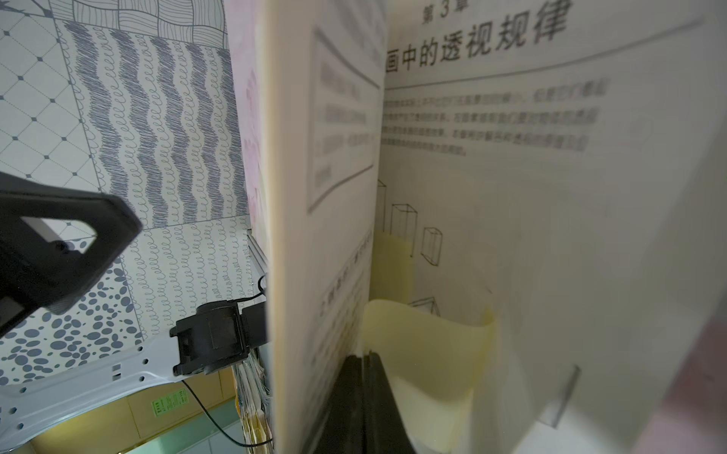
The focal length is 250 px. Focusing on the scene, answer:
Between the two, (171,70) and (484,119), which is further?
(171,70)

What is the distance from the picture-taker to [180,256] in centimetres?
60.5

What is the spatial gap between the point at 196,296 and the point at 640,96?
0.789 m

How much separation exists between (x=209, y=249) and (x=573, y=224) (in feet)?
2.352

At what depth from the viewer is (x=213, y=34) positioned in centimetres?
52.9

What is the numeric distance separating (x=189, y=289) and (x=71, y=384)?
0.350m

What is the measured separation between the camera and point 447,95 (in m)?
0.108

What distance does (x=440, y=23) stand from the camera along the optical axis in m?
0.104

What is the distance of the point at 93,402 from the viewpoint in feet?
0.996

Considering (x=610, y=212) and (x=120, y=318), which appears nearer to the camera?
(x=610, y=212)

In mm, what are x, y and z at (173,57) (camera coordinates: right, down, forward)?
(-370, -305, 503)

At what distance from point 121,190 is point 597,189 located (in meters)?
0.705

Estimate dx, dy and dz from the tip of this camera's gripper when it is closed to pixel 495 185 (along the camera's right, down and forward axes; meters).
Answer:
(0.052, -0.064, 0.003)

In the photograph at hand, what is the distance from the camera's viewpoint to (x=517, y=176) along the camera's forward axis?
0.091 m

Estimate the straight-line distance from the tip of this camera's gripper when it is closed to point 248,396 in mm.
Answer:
763

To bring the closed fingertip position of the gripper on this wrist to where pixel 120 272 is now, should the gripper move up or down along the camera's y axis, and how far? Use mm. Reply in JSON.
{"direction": "down", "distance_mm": 51}

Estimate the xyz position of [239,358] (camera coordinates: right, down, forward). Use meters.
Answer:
(-0.176, 0.187, 0.373)

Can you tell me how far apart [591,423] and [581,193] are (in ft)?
0.255

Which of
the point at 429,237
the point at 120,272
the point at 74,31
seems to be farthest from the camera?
the point at 120,272

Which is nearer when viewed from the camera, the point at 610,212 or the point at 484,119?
the point at 610,212

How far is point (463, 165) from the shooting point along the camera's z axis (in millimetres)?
108

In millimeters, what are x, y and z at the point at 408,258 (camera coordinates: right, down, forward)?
(28, 19, 147)

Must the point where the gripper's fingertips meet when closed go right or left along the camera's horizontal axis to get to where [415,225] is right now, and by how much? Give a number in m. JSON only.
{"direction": "right", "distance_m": 0.029}

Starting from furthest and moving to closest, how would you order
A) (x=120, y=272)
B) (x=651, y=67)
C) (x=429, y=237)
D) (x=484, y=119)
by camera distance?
(x=120, y=272) > (x=429, y=237) > (x=484, y=119) > (x=651, y=67)

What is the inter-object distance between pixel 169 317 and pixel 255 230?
0.312 meters

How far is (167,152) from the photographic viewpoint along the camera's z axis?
1.762 ft

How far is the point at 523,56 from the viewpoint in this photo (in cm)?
8.2
